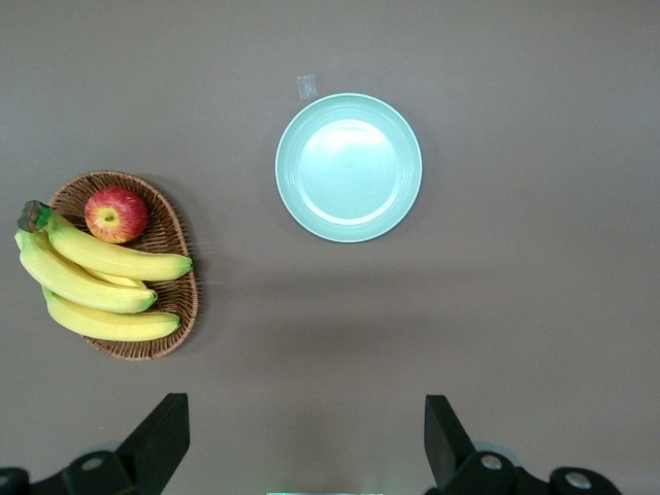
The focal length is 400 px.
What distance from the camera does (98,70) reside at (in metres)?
0.549

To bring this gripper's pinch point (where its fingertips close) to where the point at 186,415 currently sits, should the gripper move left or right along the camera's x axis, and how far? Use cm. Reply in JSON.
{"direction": "left", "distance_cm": 4.5}

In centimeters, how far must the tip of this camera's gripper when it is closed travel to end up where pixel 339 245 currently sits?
42.2

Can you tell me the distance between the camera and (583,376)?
1.971 feet

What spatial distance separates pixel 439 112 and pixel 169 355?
53.8cm

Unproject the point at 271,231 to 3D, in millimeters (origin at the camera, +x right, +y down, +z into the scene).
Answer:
(-89, -30, 581)

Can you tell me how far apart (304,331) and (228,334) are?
118mm

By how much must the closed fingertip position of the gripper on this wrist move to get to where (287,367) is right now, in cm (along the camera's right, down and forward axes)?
(-6.1, 11.6, 45.3)

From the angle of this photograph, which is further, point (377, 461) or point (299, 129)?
point (377, 461)

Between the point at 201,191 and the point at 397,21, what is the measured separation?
354mm

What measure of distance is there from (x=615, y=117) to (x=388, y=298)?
394 millimetres

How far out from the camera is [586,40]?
519 millimetres

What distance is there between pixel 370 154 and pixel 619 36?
35.3cm

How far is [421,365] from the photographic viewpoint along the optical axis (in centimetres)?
60.8

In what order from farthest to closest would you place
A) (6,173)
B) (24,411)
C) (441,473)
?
1. (24,411)
2. (6,173)
3. (441,473)

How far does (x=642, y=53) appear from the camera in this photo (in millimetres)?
519

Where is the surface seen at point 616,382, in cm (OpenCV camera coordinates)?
(42.9, 19.7, 60.0)

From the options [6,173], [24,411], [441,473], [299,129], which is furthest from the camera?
[24,411]

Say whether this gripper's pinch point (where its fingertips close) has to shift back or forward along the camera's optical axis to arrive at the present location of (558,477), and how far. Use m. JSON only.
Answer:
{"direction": "back", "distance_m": 0.068}

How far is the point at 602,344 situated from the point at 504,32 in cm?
46.7

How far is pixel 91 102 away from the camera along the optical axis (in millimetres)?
557

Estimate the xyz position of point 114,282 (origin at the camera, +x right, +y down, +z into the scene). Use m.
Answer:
(-0.280, 0.039, 0.510)

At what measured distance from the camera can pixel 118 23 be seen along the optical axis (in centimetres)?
53.7

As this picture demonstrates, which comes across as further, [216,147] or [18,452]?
[18,452]

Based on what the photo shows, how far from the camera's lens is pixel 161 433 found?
126 mm

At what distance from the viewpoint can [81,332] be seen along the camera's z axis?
0.518 m

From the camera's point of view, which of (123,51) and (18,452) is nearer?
(123,51)
